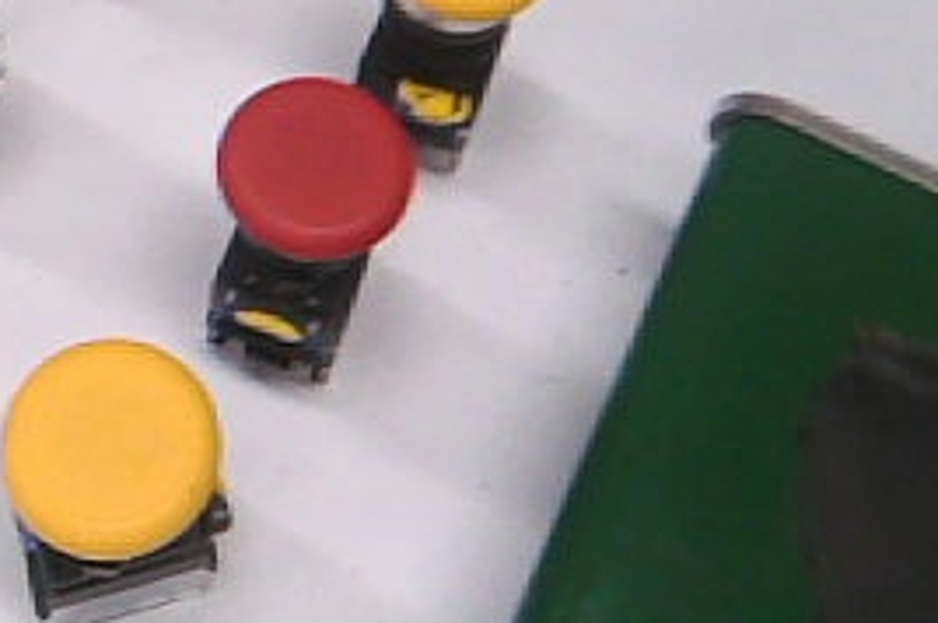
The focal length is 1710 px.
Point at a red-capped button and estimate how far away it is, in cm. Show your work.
Position in the image: (313, 159)
Opposite edges: (230, 126), (402, 212)
Span in pixels = √((402 - 230)² + (212 - 126)²) = 192 px
Real span ≈ 3.7 cm
Depth = focal length × real span / span in pixels = 1710 × 3.7 / 192 = 33.0 cm
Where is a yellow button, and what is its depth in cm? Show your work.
Position in the image: (110, 456)
Opposite edges: (112, 341), (112, 561)
Span in pixels = 561 - 341 = 220 px
Real span ≈ 3.8 cm
Depth = focal length × real span / span in pixels = 1710 × 3.8 / 220 = 29.5 cm
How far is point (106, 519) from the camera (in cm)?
28.9
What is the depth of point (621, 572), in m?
0.296
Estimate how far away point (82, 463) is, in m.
0.294
